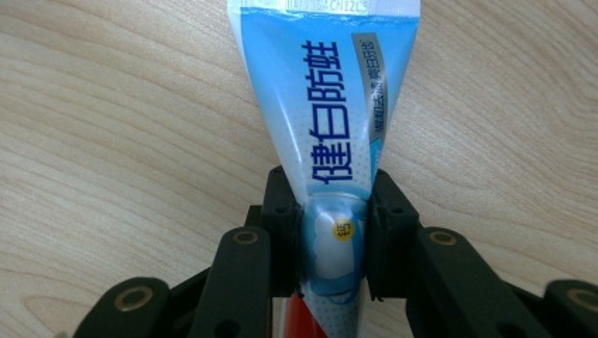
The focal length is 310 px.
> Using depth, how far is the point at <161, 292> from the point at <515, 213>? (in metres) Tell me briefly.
The point at <161, 292> and the point at <515, 213> are 0.125 metres apart.
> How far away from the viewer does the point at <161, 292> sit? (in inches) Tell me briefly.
The point at <161, 292> lies at roughly 2.3 inches from the camera.
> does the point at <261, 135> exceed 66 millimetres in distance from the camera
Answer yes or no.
yes
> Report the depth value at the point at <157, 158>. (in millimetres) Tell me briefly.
The camera is separated from the point at <157, 158> by 119 millimetres.
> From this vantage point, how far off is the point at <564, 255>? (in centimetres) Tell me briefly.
From where the picture was taken, the point at <564, 255> is about 11.9 centimetres away.
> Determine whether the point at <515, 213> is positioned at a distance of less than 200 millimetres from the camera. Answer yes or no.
yes
